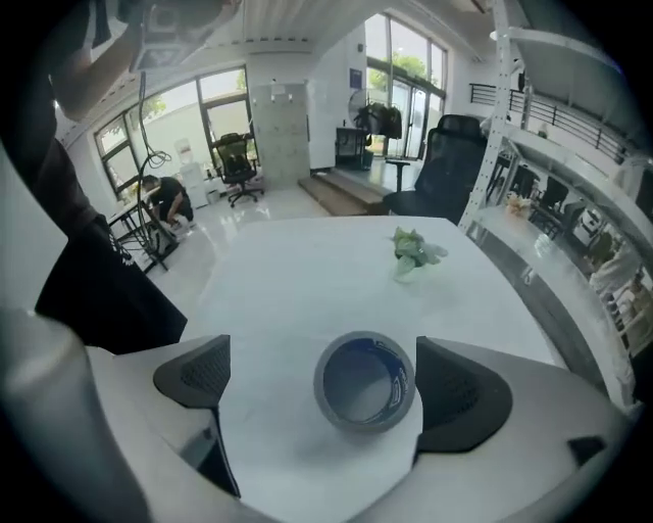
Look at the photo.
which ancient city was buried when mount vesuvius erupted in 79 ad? pompeii was buried by the eruption, along with nearby herculaneum.
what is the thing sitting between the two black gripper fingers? it's a round grey cup or roll-like container.
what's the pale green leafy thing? a small succulent-like plant
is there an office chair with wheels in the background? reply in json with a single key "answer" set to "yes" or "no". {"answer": "yes"}
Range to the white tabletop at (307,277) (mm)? 267 mm
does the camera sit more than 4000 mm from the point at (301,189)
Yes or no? no
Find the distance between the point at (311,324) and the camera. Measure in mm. 207 mm
